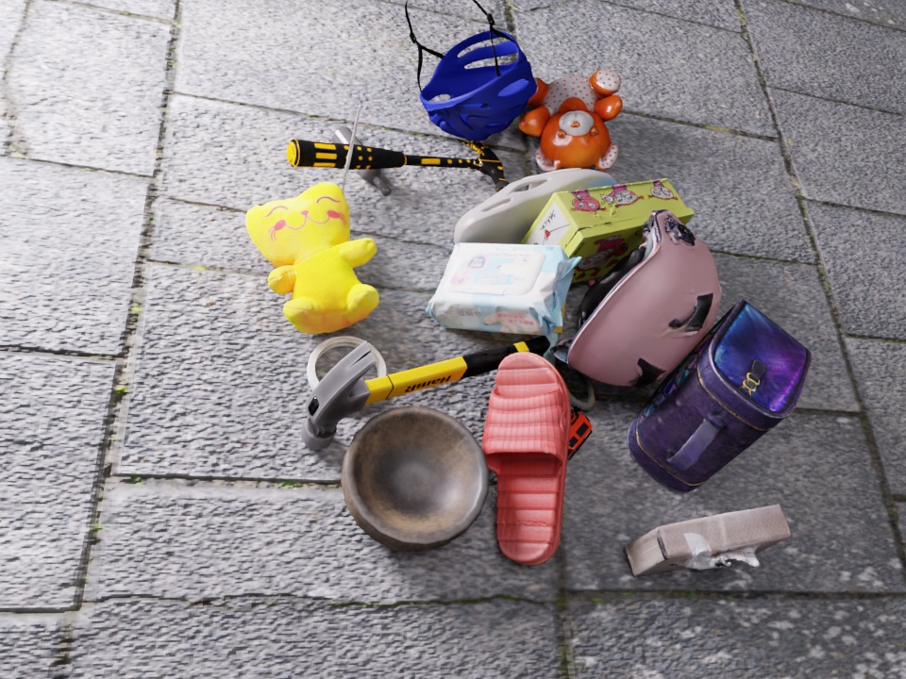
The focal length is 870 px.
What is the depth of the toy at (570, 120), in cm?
132.0
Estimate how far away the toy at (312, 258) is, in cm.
106.0
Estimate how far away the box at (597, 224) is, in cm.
119.9
